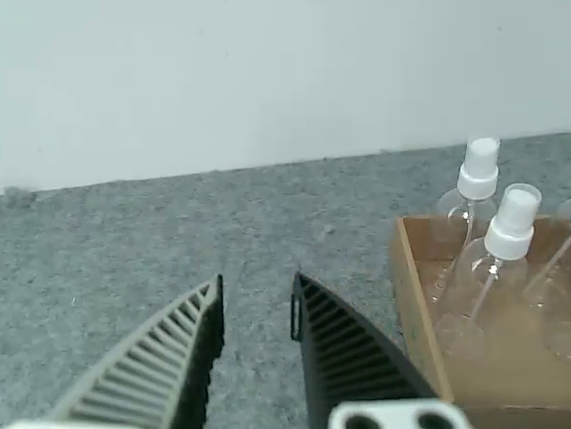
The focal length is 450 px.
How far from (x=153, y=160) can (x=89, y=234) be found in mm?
132

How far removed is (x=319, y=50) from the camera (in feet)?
1.615

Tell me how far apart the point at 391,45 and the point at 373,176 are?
5.84 inches

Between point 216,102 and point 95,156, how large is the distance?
6.48 inches

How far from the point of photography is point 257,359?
35.4cm

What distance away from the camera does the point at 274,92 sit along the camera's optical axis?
0.521 meters

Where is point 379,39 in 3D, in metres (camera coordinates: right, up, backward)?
(0.102, 0.191, -0.491)

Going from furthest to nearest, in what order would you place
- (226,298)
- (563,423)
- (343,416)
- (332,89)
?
(332,89)
(226,298)
(563,423)
(343,416)

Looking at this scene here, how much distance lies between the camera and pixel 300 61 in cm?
49.9

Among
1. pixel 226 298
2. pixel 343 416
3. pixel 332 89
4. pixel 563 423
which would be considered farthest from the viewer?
pixel 332 89

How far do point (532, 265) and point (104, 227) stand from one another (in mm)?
429

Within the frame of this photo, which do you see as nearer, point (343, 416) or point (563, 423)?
point (343, 416)

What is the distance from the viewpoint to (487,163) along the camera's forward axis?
0.304m

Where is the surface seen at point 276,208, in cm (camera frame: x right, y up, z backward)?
(-1.0, 0.7, -50.4)

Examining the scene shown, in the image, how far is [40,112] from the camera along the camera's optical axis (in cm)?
49.5

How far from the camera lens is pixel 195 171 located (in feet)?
1.896

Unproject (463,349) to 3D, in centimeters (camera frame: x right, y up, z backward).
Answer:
(14.0, -10.6, -35.6)

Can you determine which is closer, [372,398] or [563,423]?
[372,398]

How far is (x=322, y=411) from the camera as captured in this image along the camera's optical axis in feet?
0.271

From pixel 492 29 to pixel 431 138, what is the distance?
0.143 meters

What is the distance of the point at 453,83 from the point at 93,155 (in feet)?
1.453

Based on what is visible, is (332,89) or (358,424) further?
(332,89)

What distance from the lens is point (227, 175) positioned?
0.553m
